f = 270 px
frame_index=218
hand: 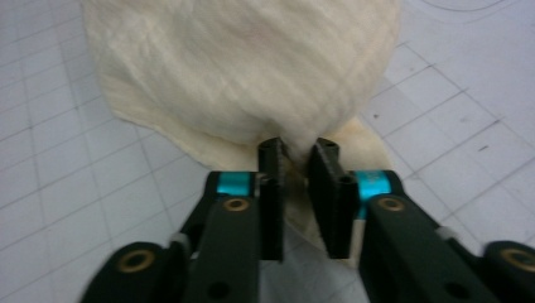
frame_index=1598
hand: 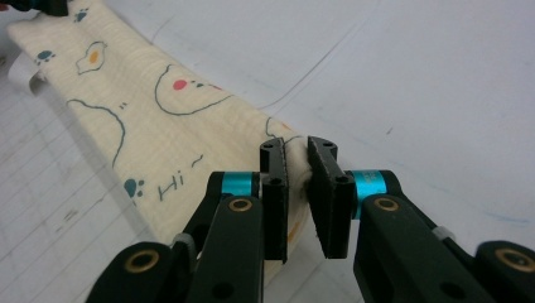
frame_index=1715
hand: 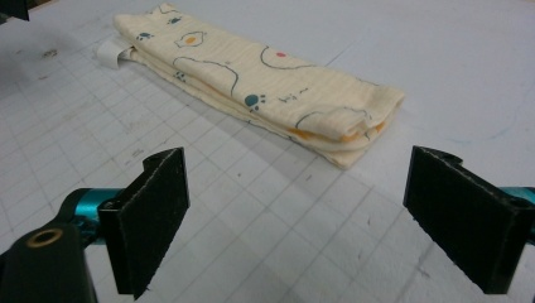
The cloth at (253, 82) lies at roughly 20.0 centimeters from the camera.
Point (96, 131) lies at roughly 22.3 centimeters from the camera.
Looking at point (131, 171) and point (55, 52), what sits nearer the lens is point (131, 171).
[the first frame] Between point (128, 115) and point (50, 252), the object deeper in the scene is point (128, 115).
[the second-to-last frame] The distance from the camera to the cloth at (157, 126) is 16.5 centimeters.
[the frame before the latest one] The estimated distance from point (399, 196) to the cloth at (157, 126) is 13.9 centimeters.
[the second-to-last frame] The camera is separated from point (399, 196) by 7.5 centimeters.
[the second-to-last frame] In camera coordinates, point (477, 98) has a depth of 13.1 centimeters.
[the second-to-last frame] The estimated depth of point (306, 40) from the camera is 17.7 centimeters.
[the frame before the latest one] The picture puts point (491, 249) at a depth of 5.4 centimeters.
